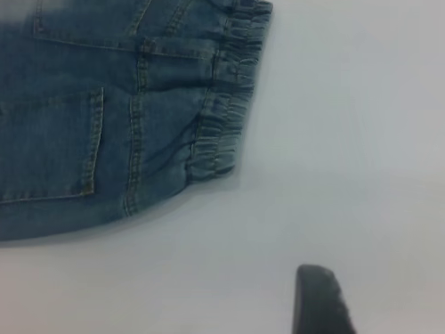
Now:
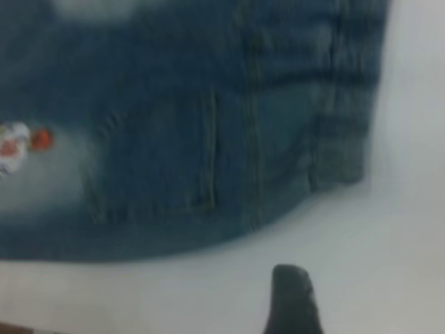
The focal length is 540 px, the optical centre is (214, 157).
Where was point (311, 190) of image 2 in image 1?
[187, 179]
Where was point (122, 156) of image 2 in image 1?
[3, 143]
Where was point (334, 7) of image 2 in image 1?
[218, 29]
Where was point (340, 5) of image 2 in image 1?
[224, 28]
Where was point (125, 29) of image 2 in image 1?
[19, 30]
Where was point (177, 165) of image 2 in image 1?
[60, 154]
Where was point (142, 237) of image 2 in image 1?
[16, 220]
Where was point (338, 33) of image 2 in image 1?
[220, 50]
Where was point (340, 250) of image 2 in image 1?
[209, 235]
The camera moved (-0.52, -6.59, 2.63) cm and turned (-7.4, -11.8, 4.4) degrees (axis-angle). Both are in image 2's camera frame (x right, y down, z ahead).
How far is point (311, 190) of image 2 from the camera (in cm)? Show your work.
Same point in image 1: (187, 179)
Lens distortion: small
Without the rotation = (187, 179) rotated by (7.4, 11.8, -4.4) degrees = (298, 106)
Disparity in y = 106 - 190 = -84 px
Pixels from centre = 106 - 157 = -51 px
Depth = (focal length · move down - pixels from centre · move ahead) / disparity = (540 · (-6.59) - (-51) · 2.63) / (-84) = (-3558.6 - (-134.13)) / (-84) = -3424.47 / (-84) = 40.8 cm
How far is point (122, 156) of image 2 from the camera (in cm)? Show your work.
Same point in image 1: (3, 143)
Lens distortion: small
Without the rotation = (3, 143) rotated by (7.4, 11.8, -4.4) degrees = (119, 87)
Disparity in y = 87 - 156 = -69 px
Pixels from centre = 87 - 157 = -70 px
Depth = (focal length · move down - pixels from centre · move ahead) / disparity = (540 · (-6.59) - (-70) · 2.63) / (-69) = (-3558.6 - (-184.1)) / (-69) = -3374.5 / (-69) = 48.9 cm
